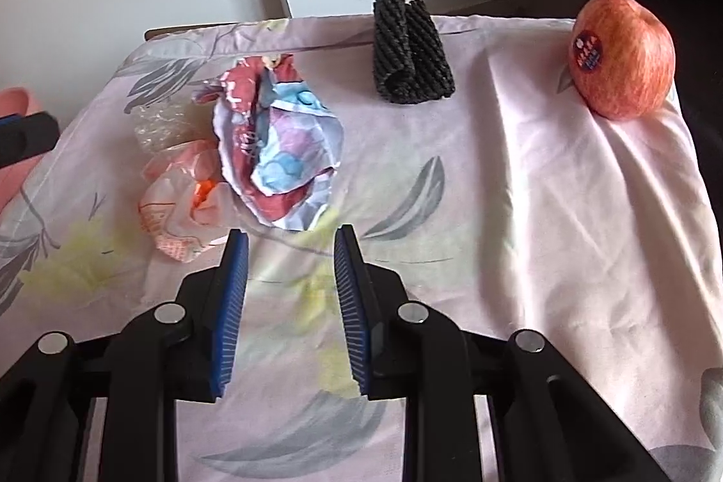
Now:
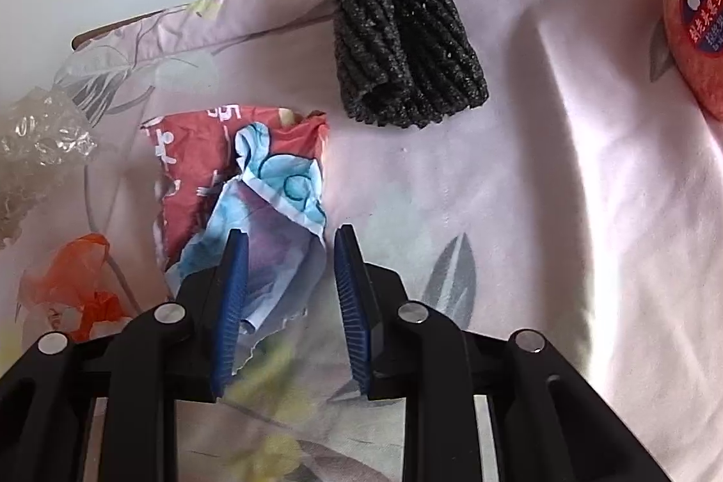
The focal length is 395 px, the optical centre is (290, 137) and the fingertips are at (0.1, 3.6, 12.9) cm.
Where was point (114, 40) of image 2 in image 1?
[194, 36]
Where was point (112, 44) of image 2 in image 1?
[192, 39]
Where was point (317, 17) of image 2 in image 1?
[355, 43]
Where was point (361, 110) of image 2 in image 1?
[383, 88]
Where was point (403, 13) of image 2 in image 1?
[411, 41]
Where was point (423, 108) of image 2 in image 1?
[418, 92]
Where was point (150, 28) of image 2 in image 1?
[228, 32]
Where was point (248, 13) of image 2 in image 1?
[307, 33]
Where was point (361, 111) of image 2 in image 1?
[383, 89]
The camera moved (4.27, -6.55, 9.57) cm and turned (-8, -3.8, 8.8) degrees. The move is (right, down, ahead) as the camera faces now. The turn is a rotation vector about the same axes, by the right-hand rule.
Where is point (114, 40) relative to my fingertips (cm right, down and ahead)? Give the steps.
In image 1: (194, 36)
Lens distortion: too large to triangulate
Depth ≈ 26.9 cm
Right of the camera ≈ -13.2 cm
Down from the camera ≈ -7.3 cm
Offset = (right, down, depth) - fingertips = (-13.2, -7.3, 26.9) - (0.1, 3.6, 12.9) = (-13.3, -10.9, 14.0) cm
Between the fingers? no
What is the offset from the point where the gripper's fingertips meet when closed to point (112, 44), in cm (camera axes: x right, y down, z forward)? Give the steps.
In image 1: (192, 39)
Lens distortion: too large to triangulate
Depth ≈ 26.9 cm
Right of the camera ≈ -13.4 cm
Down from the camera ≈ -7.0 cm
Offset = (right, down, depth) - fingertips = (-13.4, -7.0, 26.9) - (0.1, 3.6, 12.9) = (-13.5, -10.6, 14.0) cm
Between the fingers? no
